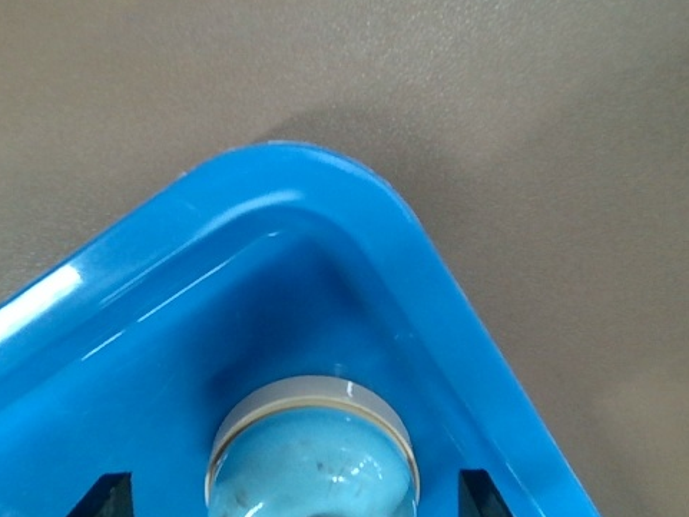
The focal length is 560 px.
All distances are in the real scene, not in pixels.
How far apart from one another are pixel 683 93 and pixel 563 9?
4.1 cm

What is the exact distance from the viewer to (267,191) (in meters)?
0.120

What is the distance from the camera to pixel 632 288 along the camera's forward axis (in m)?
0.166

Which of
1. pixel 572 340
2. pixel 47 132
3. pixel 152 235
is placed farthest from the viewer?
pixel 572 340

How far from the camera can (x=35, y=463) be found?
0.168m

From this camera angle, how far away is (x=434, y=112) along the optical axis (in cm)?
15.1

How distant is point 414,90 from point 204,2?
59mm

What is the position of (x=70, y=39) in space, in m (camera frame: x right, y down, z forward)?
(-0.071, -0.056, 0.142)

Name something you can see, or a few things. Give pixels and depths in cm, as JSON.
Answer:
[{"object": "blue bell", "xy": [311, 494], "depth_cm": 13.6}, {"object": "blue tray", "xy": [343, 199], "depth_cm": 12.1}]

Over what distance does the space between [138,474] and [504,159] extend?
5.77 inches

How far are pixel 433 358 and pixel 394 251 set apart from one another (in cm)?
2.9

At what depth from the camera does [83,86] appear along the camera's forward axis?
14.5 centimetres

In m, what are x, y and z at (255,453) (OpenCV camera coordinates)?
(-0.023, 0.051, 0.142)

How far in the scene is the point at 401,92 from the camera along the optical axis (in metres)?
0.150

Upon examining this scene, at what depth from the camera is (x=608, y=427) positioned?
0.176m

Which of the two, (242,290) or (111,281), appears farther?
(242,290)

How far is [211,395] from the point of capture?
6.53 inches

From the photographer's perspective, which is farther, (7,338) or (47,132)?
(47,132)
